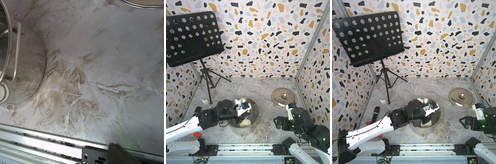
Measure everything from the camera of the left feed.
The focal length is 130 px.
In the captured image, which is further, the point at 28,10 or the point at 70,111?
the point at 28,10

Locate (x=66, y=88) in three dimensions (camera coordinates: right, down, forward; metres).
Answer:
(-0.045, 0.015, 0.364)

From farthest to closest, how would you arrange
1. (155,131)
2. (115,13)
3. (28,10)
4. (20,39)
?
(28,10) > (115,13) > (155,131) > (20,39)

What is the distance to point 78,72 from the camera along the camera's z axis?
362 mm

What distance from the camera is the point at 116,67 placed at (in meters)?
0.347

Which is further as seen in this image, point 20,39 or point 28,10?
point 28,10

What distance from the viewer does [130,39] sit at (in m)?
0.345

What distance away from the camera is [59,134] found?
360 mm

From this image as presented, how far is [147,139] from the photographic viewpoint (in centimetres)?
32.7

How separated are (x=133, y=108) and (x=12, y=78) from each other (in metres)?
0.265

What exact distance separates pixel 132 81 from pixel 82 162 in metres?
0.211

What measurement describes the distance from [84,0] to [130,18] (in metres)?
0.127

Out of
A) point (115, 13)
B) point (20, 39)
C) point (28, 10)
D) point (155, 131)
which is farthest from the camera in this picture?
point (28, 10)

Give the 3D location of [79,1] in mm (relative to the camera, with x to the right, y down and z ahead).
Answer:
(-8, -208, 374)

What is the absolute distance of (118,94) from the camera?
0.342 meters

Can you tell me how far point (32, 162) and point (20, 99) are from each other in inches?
6.83

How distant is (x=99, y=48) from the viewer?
35.7 cm

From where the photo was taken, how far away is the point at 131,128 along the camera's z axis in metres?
0.334

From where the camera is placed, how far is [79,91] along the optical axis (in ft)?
1.175

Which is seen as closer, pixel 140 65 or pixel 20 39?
pixel 20 39

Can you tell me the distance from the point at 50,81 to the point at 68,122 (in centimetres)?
11.3

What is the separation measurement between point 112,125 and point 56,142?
0.488 ft

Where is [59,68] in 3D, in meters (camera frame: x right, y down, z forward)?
(-0.065, -0.036, 0.372)
